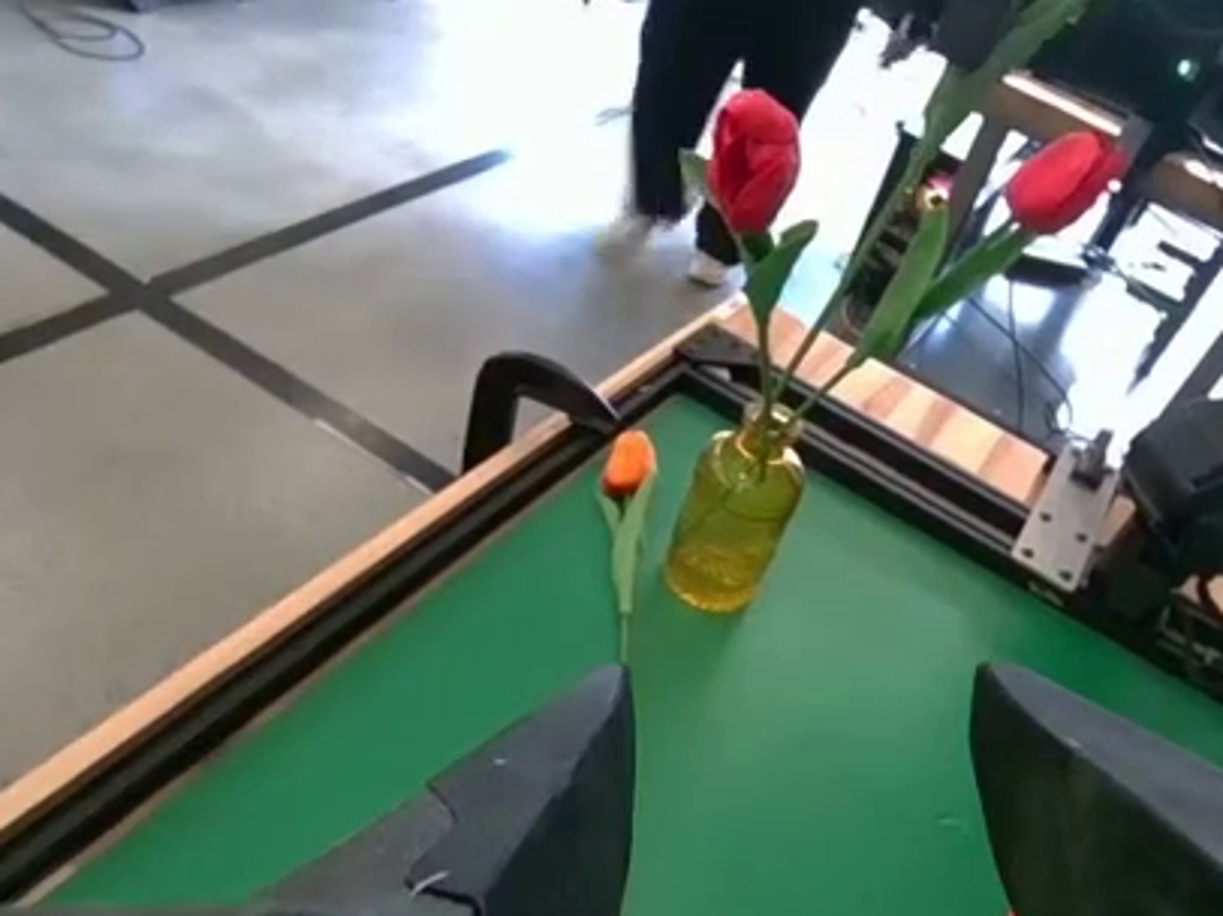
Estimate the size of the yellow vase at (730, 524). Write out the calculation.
Actual size ≈ 13.2 cm
Opposite edges: (697, 608), (778, 407)
Size in pixels = √((778 - 697)² + (608 - 407)²) = 217 px
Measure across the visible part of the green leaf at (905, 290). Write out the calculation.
Actual size ≈ 7.6 cm
Opposite edges: (873, 356), (947, 207)
Size in pixels = √((947 - 873)² + (356 - 207)²) = 166 px
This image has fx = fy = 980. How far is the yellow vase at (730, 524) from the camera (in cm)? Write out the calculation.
Distance from the camera = focal length · actual size / size in pixels = 980 · 13.2 / 217 = 59.6 cm
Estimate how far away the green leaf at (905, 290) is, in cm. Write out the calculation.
Distance from the camera = focal length · actual size / size in pixels = 980 · 7.6 / 166 = 44.9 cm
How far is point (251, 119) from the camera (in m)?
2.602
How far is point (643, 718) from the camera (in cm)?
53.0
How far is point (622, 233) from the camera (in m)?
2.728
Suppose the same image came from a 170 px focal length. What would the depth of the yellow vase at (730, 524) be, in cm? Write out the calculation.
Distance from the camera = focal length · actual size / size in pixels = 170 · 13.2 / 217 = 10.3 cm
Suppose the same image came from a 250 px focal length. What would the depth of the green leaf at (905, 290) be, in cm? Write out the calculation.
Distance from the camera = focal length · actual size / size in pixels = 250 · 7.6 / 166 = 11.4 cm
